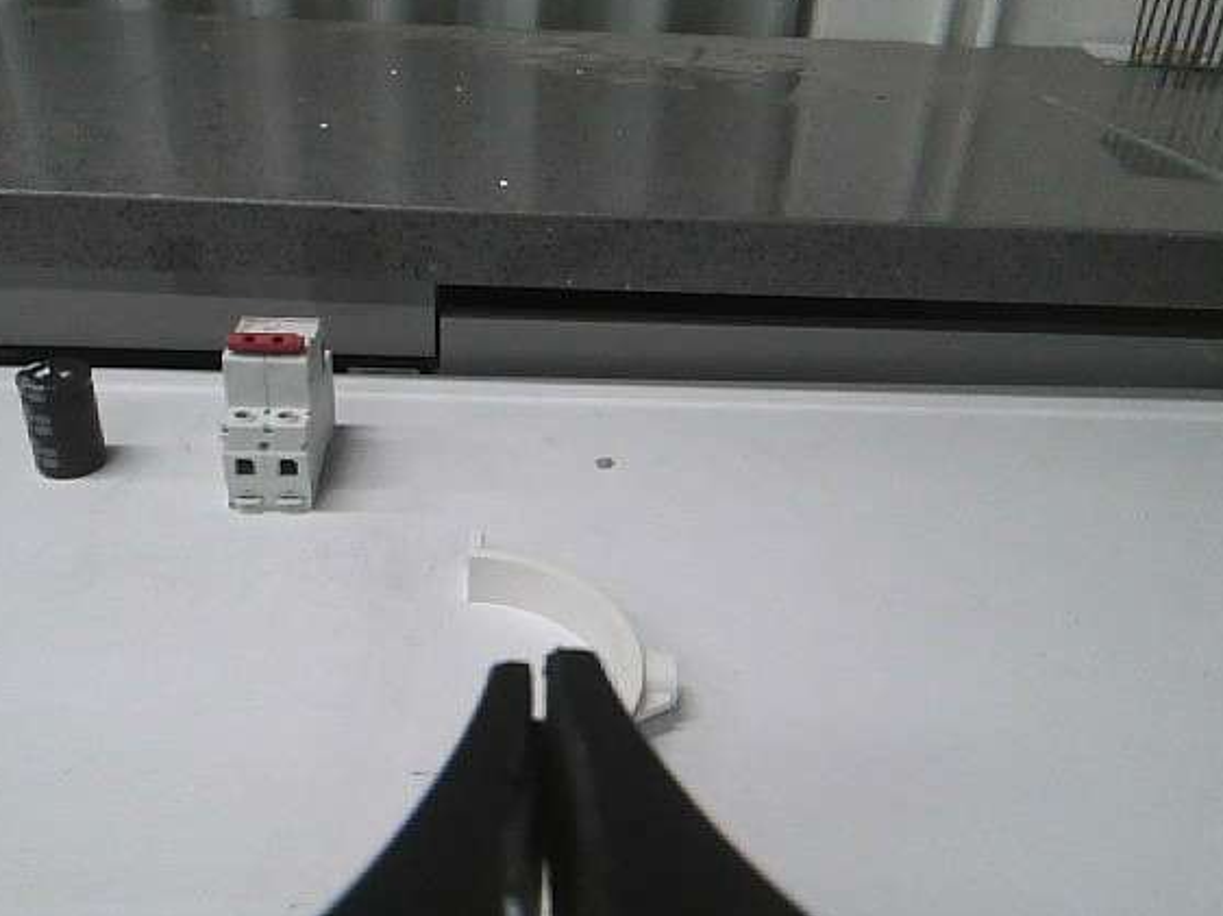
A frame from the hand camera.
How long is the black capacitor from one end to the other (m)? 0.052 metres.
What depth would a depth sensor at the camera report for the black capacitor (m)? 0.454 metres.
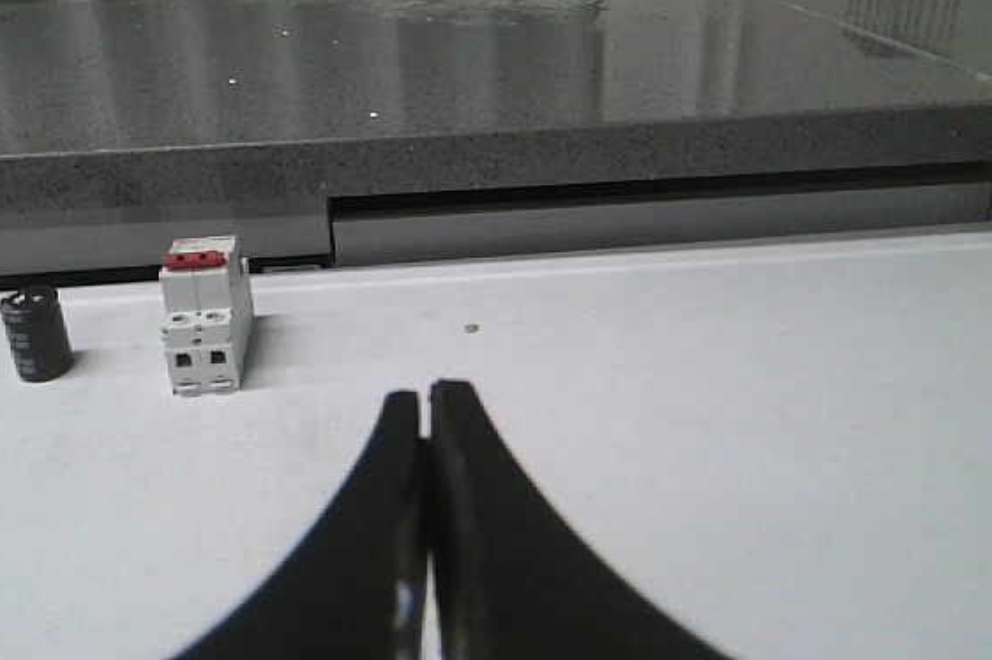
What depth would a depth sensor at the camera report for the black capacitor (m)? 0.475 metres.
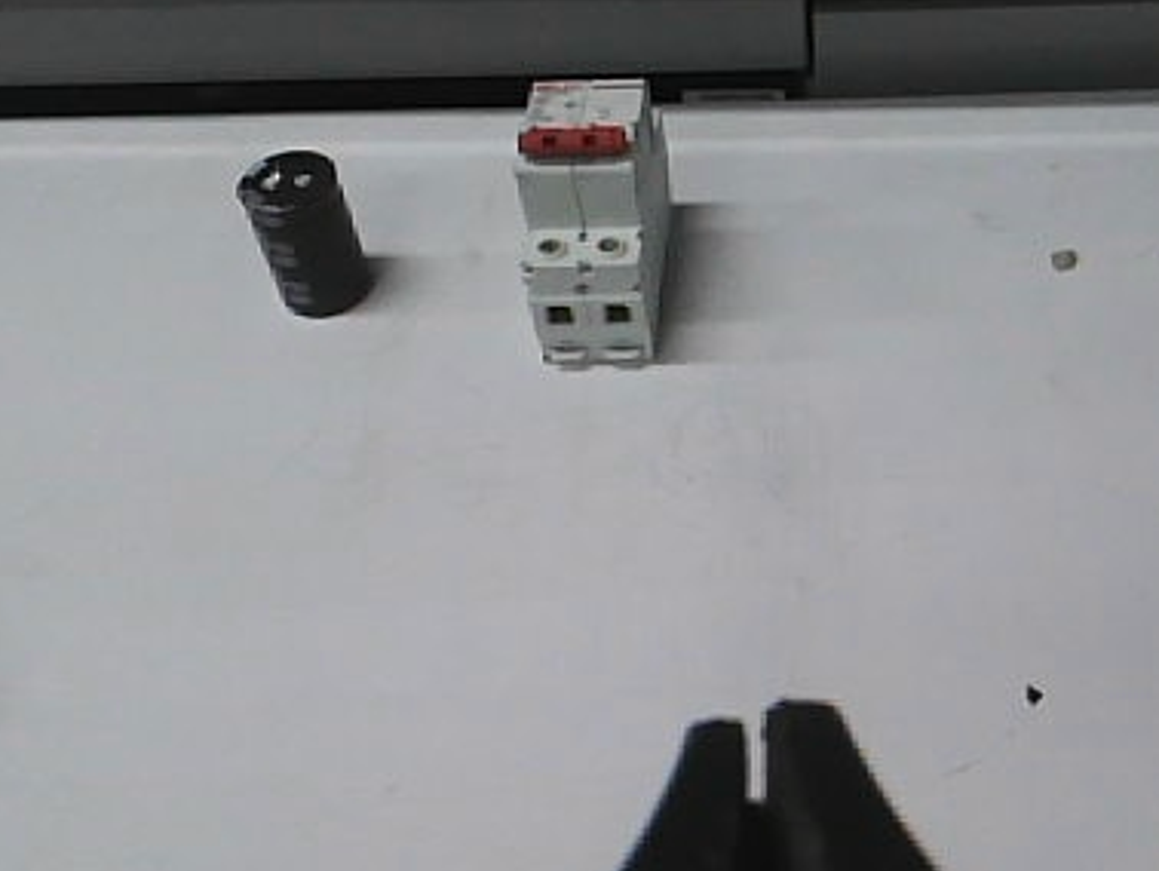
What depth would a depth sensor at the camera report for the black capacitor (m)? 0.459 metres.
